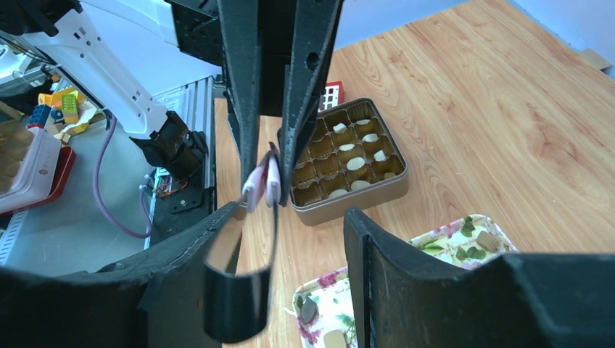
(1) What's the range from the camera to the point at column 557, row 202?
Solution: About 0.421 meters from the camera.
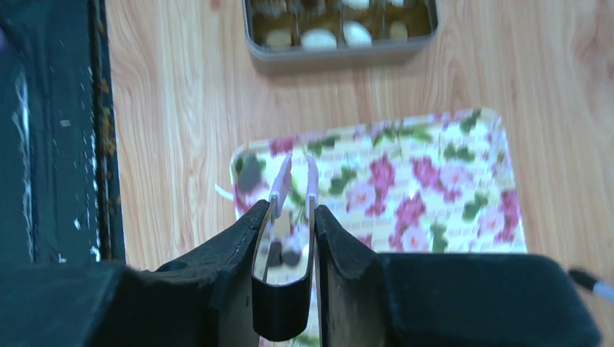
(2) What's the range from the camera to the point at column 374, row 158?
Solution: About 0.335 meters from the camera.
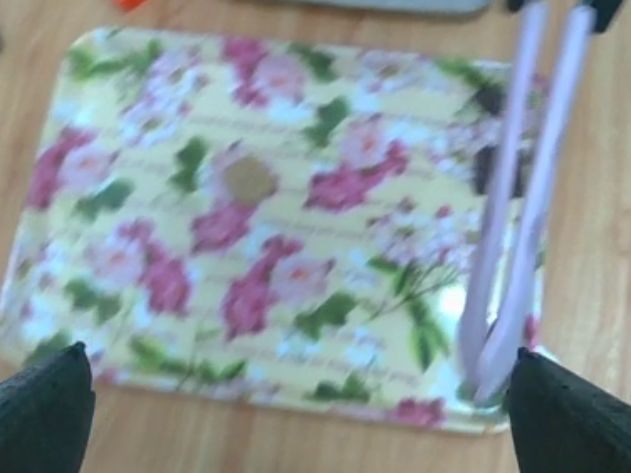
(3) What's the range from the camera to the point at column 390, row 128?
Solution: About 0.438 meters from the camera.
